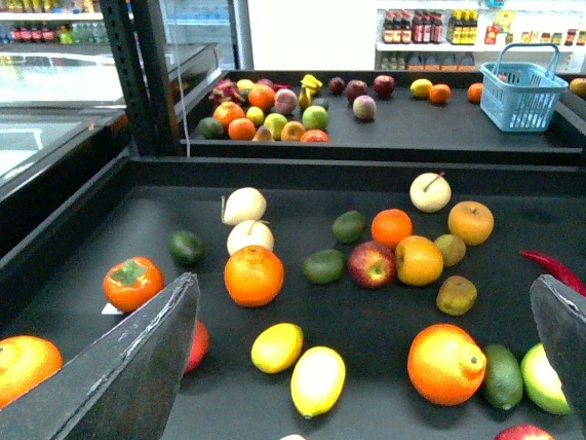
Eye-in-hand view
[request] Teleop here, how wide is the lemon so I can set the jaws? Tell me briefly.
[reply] I'd say 6.9 centimeters.
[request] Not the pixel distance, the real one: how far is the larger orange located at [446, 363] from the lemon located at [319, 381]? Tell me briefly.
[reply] About 16.0 centimeters.
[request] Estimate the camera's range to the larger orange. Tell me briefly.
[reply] The depth is 50.2 centimeters.
